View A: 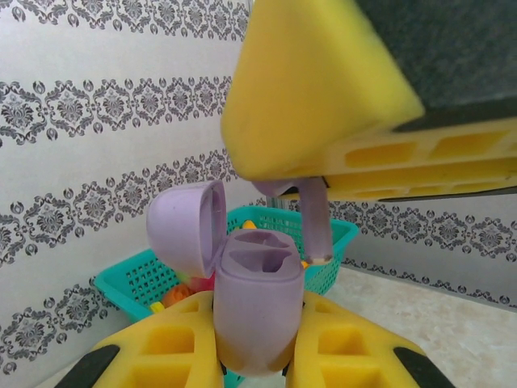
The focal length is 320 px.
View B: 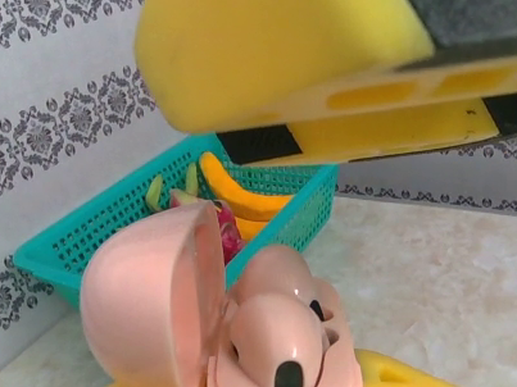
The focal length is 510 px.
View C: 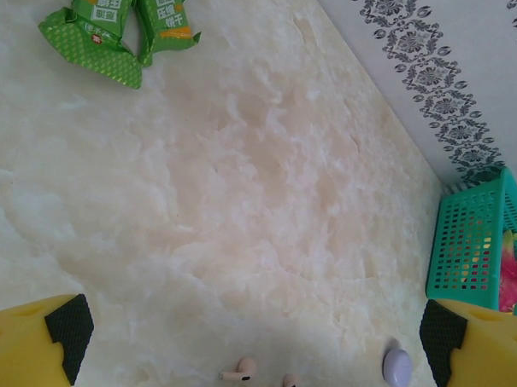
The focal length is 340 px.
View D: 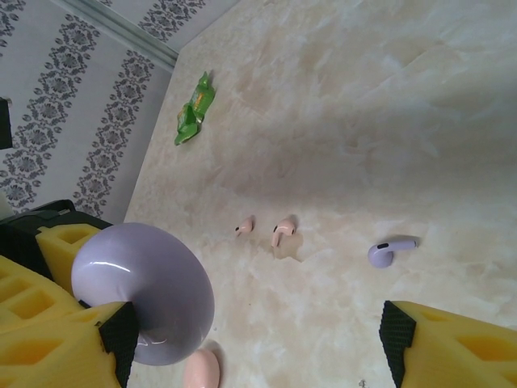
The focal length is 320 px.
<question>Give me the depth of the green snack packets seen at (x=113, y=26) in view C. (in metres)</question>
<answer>0.225 m.</answer>
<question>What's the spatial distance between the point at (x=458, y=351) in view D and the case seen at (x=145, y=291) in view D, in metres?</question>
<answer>0.077 m.</answer>
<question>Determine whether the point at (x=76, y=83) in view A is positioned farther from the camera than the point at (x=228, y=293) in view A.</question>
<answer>Yes.</answer>
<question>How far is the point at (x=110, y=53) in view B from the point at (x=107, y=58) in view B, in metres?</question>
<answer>0.009 m.</answer>
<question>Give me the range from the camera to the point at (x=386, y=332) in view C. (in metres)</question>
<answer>0.451 m.</answer>
